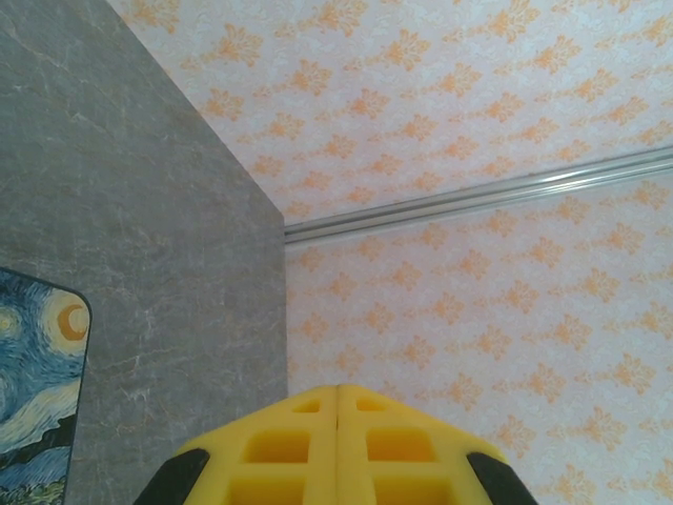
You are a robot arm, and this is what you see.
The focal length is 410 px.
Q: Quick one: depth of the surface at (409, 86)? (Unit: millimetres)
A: 556 mm.
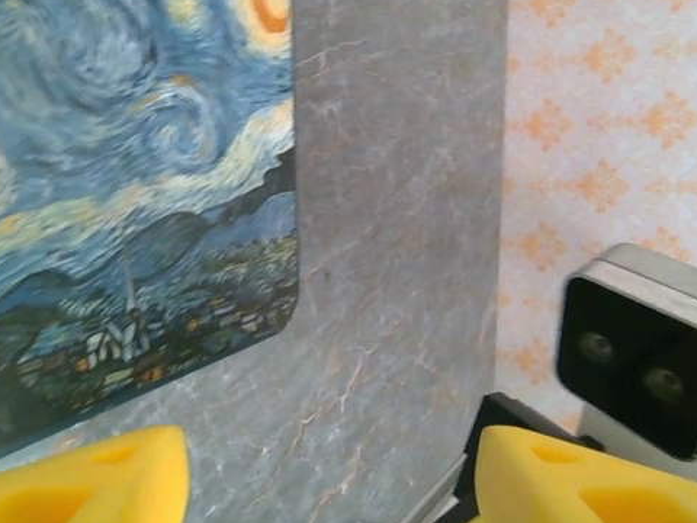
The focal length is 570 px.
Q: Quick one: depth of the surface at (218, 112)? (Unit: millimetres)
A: 164 mm.
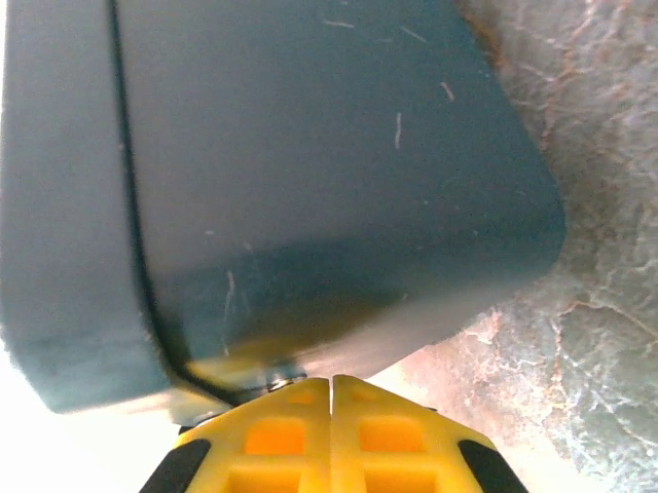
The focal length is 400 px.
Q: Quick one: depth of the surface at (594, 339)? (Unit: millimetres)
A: 86 mm.
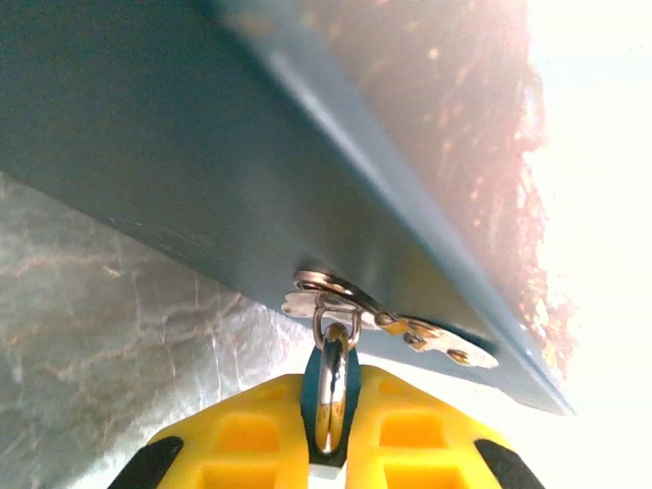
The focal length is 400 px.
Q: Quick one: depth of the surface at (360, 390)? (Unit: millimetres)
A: 80 mm.
